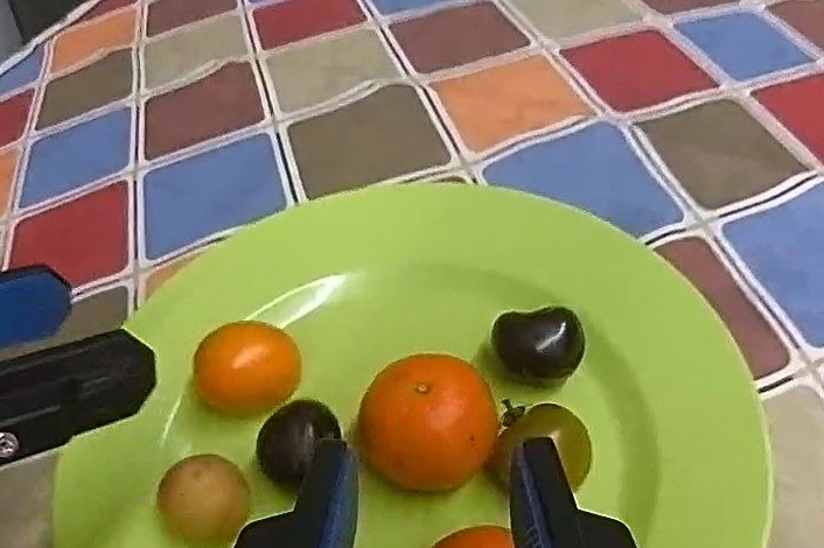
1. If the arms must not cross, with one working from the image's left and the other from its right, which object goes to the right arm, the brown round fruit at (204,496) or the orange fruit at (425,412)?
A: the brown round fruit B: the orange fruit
B
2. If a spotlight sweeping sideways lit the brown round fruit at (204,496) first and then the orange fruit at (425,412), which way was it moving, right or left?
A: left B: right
B
